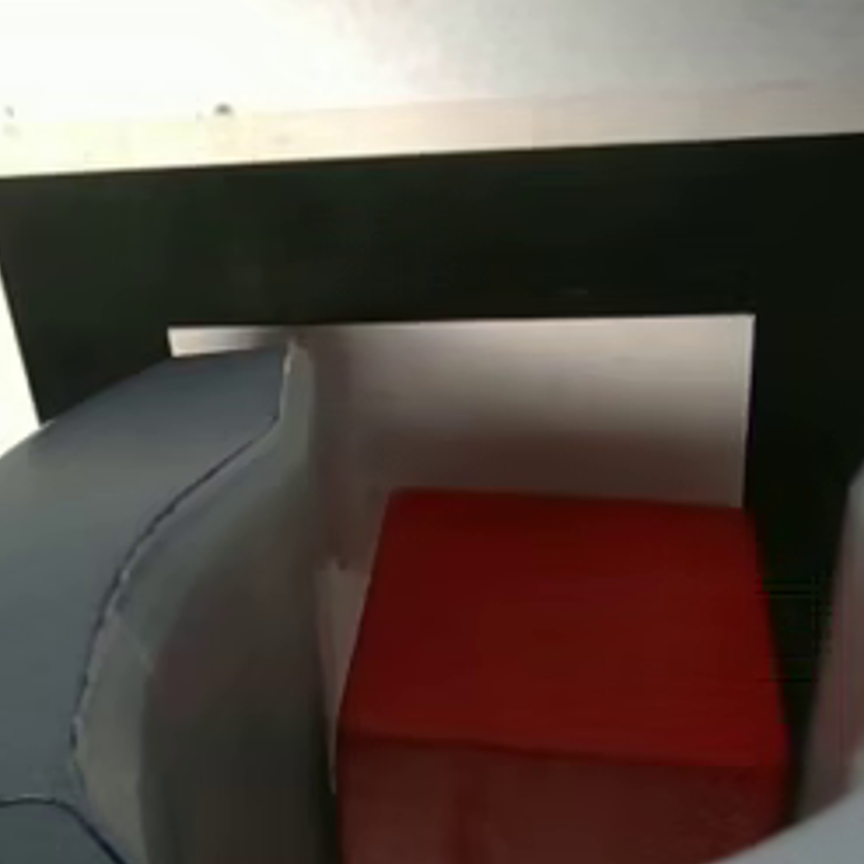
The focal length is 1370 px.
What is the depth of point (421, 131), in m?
0.132
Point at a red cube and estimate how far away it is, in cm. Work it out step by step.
Position in the image: (561, 715)
Edges: (345, 697), (775, 683)
Apparent size = √((775 − 345)² + (697 − 683)²) = 430 px
Real size ≈ 3.9 cm
Depth = focal length × real size / apparent size = 1370 × 3.9 / 430 = 12.4 cm
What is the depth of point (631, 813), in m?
0.121
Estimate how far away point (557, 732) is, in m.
0.122
